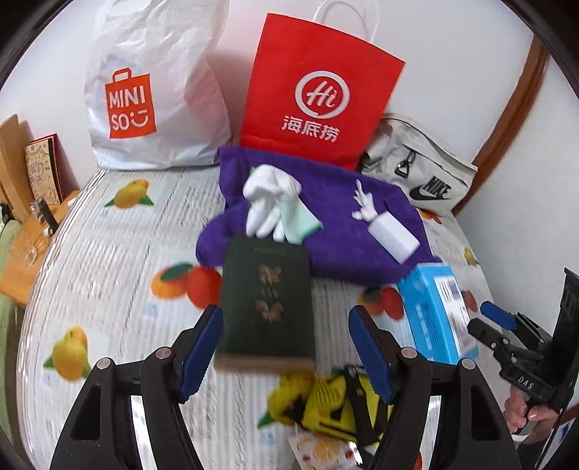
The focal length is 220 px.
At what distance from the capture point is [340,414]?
0.528 feet

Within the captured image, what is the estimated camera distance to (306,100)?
289mm

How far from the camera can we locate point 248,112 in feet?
1.01

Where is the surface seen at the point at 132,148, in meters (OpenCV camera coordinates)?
(-0.224, -0.151, 0.243)

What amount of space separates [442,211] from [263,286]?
0.53 m

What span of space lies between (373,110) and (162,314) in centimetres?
42.0

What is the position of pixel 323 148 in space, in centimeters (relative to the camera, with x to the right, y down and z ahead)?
(6.6, -18.2, 36.2)

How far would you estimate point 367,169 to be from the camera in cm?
44.2

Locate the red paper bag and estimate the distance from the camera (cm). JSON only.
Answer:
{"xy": [318, 90], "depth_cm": 27.4}

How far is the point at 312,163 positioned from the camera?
367 millimetres

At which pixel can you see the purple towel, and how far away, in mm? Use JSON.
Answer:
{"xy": [325, 231], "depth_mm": 319}

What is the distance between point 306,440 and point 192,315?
0.555 ft

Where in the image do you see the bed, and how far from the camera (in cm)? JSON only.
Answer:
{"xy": [109, 253], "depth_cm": 21.0}

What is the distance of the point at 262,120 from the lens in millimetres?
321

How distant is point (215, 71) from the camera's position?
30.8cm

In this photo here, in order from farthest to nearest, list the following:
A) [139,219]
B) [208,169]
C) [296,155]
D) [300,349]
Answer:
[296,155] → [208,169] → [139,219] → [300,349]

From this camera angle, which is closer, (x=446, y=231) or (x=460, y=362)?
(x=460, y=362)

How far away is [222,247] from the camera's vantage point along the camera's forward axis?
8.66 inches

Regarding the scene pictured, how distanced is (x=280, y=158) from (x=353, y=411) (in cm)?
36.7

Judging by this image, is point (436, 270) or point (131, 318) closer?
point (131, 318)
